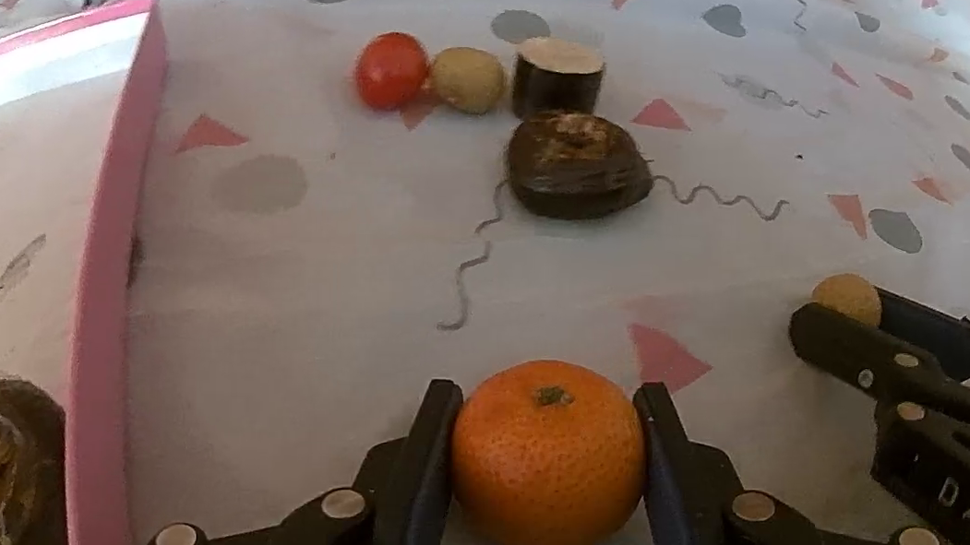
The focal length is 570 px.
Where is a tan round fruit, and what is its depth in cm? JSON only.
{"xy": [466, 79], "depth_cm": 19.8}
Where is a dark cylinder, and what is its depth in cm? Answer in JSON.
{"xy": [558, 75], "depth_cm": 19.9}
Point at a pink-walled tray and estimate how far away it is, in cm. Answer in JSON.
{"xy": [116, 195], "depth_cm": 12.7}
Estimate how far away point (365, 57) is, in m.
0.19
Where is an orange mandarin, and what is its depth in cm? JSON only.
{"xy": [546, 456], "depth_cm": 9.1}
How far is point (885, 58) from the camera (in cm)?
36.7
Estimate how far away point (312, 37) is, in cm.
22.2
